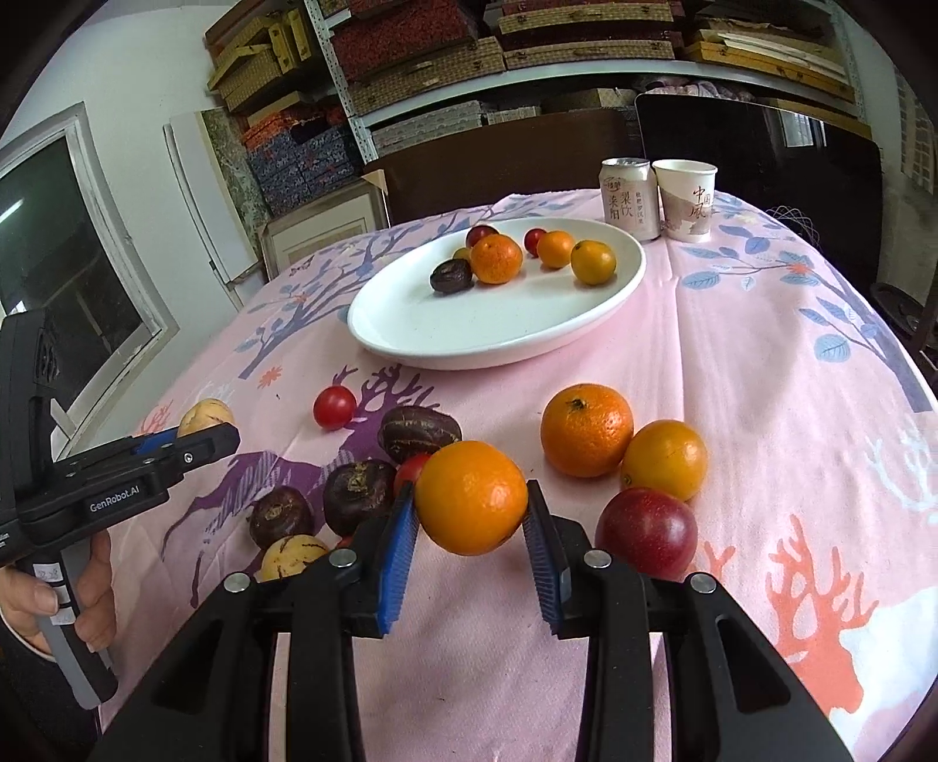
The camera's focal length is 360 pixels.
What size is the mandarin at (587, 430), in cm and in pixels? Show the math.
Actual size ≈ 4.3 cm
Edge pixels: (587, 383), (587, 478)
Size in the image = 478 - 383 = 95 px
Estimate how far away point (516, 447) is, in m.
0.191
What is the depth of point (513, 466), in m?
0.110
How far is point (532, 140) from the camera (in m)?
0.888
